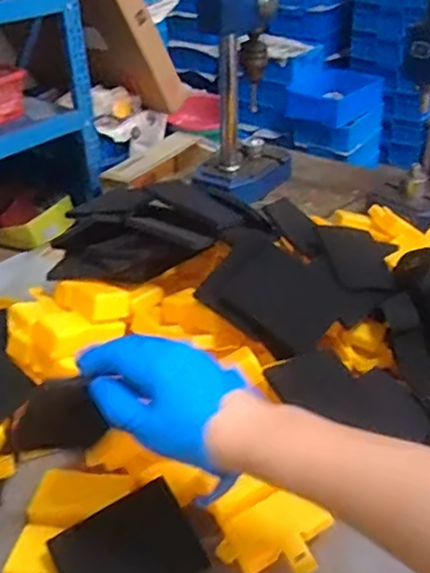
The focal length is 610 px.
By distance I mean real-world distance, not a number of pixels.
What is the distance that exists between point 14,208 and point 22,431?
4.366 ft

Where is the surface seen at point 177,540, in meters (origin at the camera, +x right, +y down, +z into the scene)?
(-0.028, 0.197, 0.500)

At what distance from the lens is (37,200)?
183.2 cm

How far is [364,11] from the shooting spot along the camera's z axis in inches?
85.14

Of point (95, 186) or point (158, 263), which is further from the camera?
point (95, 186)

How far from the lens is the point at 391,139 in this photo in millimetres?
2332

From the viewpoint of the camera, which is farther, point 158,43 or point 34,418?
point 158,43

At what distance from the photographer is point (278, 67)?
208.4 centimetres

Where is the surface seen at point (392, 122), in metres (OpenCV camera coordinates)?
(0.702, -0.649, 2.298)

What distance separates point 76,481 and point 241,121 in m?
1.843

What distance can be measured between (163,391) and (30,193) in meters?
1.547

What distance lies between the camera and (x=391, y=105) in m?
2.252

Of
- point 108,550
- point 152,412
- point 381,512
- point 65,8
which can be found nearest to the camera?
point 381,512

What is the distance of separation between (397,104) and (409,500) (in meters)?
2.164

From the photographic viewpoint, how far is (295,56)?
2.055 m

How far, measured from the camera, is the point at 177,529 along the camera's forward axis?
503 mm

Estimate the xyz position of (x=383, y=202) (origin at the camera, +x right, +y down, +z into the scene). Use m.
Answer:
(0.274, -0.137, 0.959)

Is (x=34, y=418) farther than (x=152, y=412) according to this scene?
Yes

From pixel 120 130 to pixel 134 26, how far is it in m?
0.292

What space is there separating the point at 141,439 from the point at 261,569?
164 millimetres

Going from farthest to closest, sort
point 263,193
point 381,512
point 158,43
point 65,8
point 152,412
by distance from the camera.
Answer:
point 158,43
point 65,8
point 263,193
point 152,412
point 381,512

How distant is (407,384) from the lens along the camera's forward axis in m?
0.596

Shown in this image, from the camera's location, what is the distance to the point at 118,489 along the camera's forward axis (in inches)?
21.15
